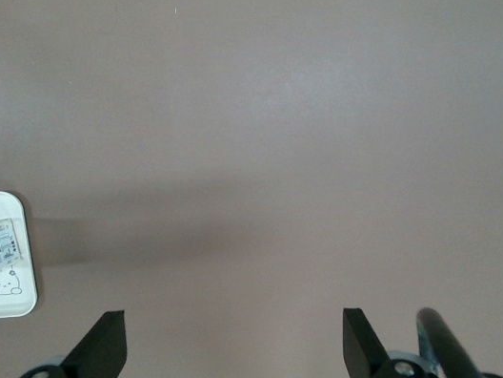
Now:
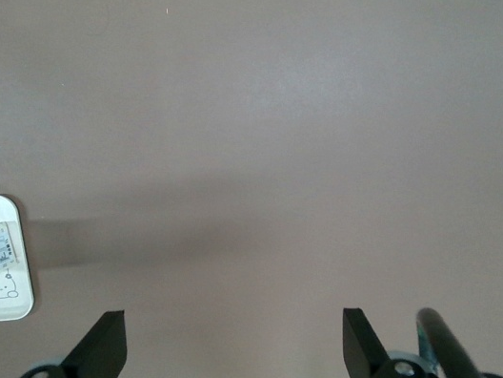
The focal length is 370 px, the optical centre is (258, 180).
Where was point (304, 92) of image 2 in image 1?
[311, 93]
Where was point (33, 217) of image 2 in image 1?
[38, 214]
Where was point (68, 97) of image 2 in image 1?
[75, 95]
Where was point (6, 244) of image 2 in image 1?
[10, 241]
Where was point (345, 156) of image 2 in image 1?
[350, 157]
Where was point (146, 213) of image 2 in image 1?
[151, 212]
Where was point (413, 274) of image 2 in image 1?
[417, 276]
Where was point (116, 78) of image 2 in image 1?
[124, 77]
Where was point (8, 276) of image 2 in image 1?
[11, 272]
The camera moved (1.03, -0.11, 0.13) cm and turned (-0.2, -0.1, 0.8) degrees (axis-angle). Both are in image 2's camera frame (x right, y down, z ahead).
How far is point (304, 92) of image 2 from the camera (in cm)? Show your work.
In image 1: (311, 93)
Lens distortion: small
Corrected for the turn = (311, 93) rotated by (0.2, 0.1, -0.8) degrees = (310, 91)
Parallax in x = 310 - 304 = 6 px, too small to triangulate
Depth ≈ 59.5 cm
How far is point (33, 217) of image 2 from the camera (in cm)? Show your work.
In image 1: (38, 214)
Lens distortion: small
Corrected for the turn = (38, 214) rotated by (0.2, 0.1, -0.8) degrees = (39, 216)
Parallax in x = 39 - 33 = 6 px, too small to triangulate
Depth ≈ 61.6 cm
